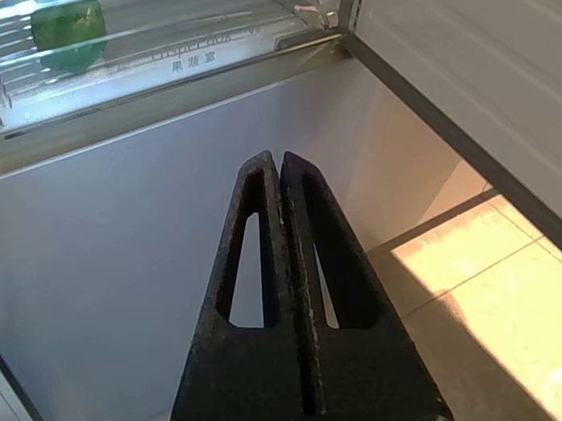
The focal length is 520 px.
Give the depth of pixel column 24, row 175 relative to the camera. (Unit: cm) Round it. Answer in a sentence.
I'd say 54 centimeters.
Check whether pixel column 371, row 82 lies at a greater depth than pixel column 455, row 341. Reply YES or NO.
NO
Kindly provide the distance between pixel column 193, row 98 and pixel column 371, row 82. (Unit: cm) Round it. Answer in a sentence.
My estimate is 28 centimeters.
